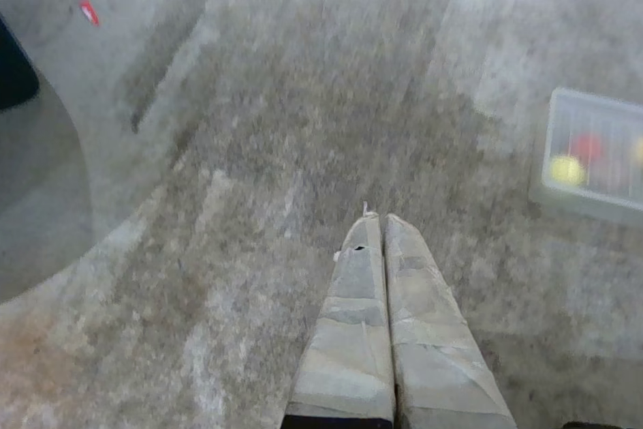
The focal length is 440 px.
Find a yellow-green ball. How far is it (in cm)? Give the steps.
Position in the image: (567, 169)
Edge pixels: (549, 168), (586, 172)
Size in pixels = √((586 − 549)² + (172 − 168)²) = 37 px
Physical size ≈ 5.9 cm
Depth = focal length × physical size / size in pixels = 440 × 5.9 / 37 = 70.2 cm
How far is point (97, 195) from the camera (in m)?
0.710
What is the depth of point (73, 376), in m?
0.629
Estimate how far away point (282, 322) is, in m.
0.659
